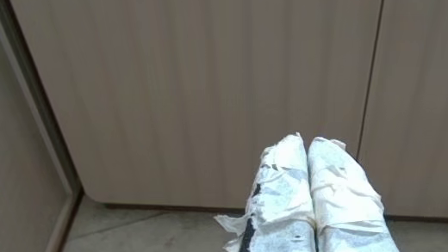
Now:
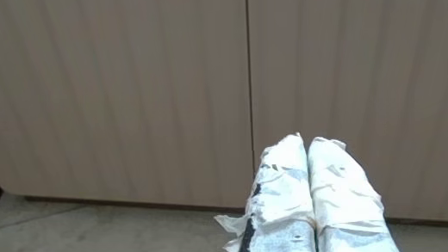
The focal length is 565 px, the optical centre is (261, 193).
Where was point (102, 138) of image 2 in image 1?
[202, 143]
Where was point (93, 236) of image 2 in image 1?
[180, 242]
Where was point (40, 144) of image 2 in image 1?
[135, 151]
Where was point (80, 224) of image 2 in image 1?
[165, 230]
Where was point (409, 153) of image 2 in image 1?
out of view
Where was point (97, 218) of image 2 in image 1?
[181, 224]
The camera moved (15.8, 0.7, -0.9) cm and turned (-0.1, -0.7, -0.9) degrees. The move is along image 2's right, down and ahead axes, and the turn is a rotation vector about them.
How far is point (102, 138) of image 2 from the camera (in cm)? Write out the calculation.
In image 1: (202, 143)
Lens distortion: small
With the camera's turn undone = (202, 143) rotated by (0.1, 0.7, 0.9) degrees = (210, 141)
Disparity in x = 210 - 102 = 108 px
Pixels from centre = 210 - 261 = -51 px
Depth = (focal length * move right - pixels from centre * move ahead) / disparity = (565 * 15.8 - (-51) * (-0.9)) / 108 = (8927 - 45.9) / 108 = 8881.1 / 108 = 82.2 cm
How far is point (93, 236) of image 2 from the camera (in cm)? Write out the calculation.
In image 1: (180, 242)
Lens distortion: small
With the camera's turn undone = (180, 242) rotated by (0.1, 0.7, 0.9) degrees = (186, 240)
Disparity in x = 186 - 93 = 93 px
Pixels from centre = 186 - 261 = -75 px
Depth = (focal length * move right - pixels from centre * move ahead) / disparity = (565 * 15.8 - (-75) * (-0.9)) / 93 = (8927 - 67.5) / 93 = 8859.5 / 93 = 95.3 cm
